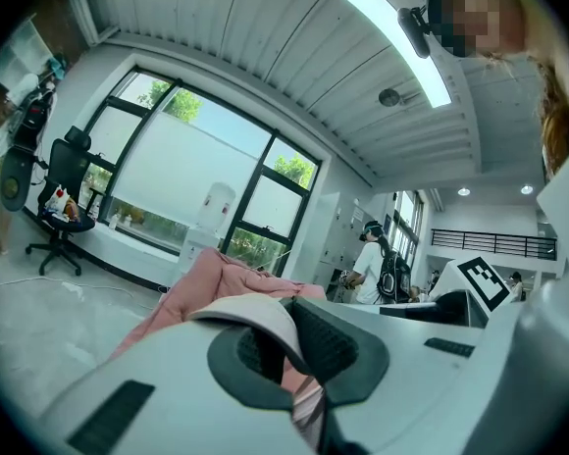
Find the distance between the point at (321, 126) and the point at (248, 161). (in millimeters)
~1232 millimeters

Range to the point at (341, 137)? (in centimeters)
~212 centimeters

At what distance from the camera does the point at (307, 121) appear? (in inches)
~73 inches

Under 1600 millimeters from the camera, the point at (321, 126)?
no

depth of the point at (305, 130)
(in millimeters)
~1966 millimeters

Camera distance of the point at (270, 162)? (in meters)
~2.10 meters

